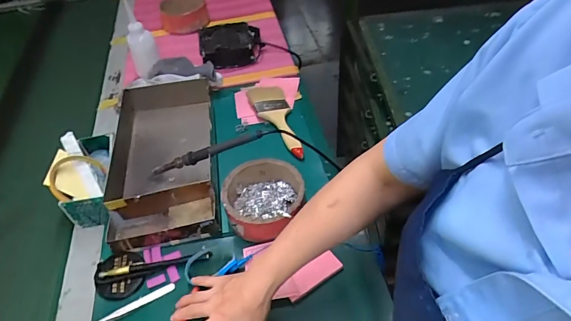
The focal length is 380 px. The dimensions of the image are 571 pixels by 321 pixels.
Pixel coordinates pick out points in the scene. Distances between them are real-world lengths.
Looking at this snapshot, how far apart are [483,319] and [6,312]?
2.289ft

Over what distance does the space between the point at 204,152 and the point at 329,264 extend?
259 mm

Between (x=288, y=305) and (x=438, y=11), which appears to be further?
(x=438, y=11)

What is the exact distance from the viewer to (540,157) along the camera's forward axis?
0.19 meters

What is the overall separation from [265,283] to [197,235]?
176 mm

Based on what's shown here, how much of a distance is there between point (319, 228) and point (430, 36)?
32.56 inches

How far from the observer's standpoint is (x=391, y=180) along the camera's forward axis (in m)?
0.40

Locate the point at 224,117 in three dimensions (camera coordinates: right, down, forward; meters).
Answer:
(-0.121, -0.085, 0.755)

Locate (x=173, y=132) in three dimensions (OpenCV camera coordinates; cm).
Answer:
(-21.1, -5.4, 72.3)

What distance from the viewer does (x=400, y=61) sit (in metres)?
0.97

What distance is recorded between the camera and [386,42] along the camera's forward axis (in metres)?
1.05

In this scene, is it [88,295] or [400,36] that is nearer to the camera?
[88,295]

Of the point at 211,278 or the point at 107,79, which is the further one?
the point at 107,79

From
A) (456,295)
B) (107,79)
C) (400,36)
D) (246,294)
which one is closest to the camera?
(456,295)

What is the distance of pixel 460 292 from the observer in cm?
24.5

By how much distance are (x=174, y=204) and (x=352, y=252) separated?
0.896 ft

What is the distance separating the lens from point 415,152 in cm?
35.7

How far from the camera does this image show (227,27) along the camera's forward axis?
0.94 metres

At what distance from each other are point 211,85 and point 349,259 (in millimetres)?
454

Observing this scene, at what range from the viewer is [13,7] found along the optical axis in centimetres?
111.4

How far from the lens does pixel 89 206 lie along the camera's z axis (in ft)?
1.87

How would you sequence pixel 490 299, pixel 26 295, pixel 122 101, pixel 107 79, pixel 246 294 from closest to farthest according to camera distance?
pixel 490 299 < pixel 246 294 < pixel 26 295 < pixel 122 101 < pixel 107 79

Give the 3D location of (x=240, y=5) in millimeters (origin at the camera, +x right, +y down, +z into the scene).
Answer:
(-129, -447, 1104)
